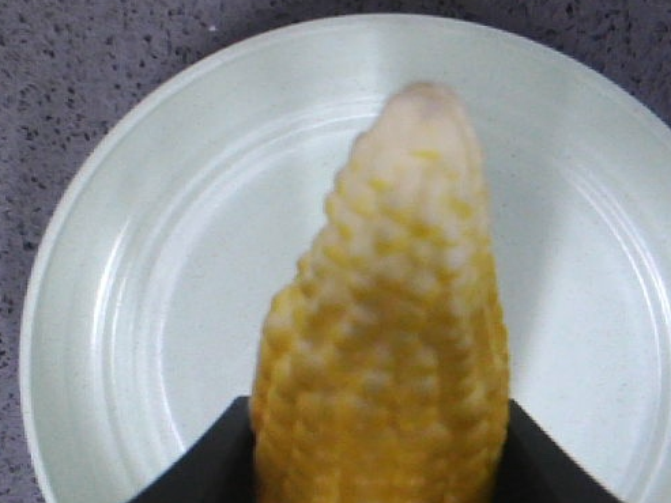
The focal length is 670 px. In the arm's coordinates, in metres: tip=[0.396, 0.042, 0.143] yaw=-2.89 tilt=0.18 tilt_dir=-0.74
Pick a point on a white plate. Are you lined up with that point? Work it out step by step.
White plate: pixel (645, 355)
Spot straight below the gripper: (378, 445)
Gap right in the picture ≈ 0.067 m
Gap up in the picture ≈ -0.002 m
Picture right, in the arm's axes = (cos(yaw), sin(yaw)) = (cos(-2.89), sin(-2.89)) = (-0.969, -0.249)
Picture up, in the arm's axes = (-sin(yaw), cos(yaw)) = (0.249, -0.969)
Move = gap right * picture right + gap up * picture up = 0.067 * (-0.969, -0.249) + (-0.002) * (0.249, -0.969) = (-0.065, -0.015) m
New position = tip + move = (0.396, 0.042) + (-0.065, -0.015) = (0.331, 0.027) m
Length of the move = sqrt((-0.065)^2 + (-0.015)^2) = 0.067 m
Lined up (within 0.02 m)? 0.067 >= 0.02, so no
